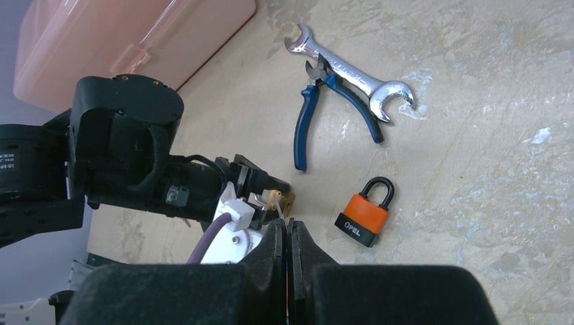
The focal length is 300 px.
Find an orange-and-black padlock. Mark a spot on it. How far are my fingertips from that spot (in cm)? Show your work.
Where the fingertips would meet: pixel (288, 218), depth: about 14.8 cm
Orange-and-black padlock: pixel (361, 219), depth: about 30.8 cm
Ahead = object depth - fingertip depth = 30.8 - 14.8 = 16.0 cm
Right of the fingertips: about 7.5 cm
Down from the fingertips: about 3.0 cm
Straight-line distance = sqrt(ahead^2 + right^2 + down^2) = sqrt(16.0^2 + 7.5^2 + 3.0^2) = 17.9 cm
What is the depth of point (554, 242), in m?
0.23
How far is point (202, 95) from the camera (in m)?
0.54
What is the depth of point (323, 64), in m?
0.38
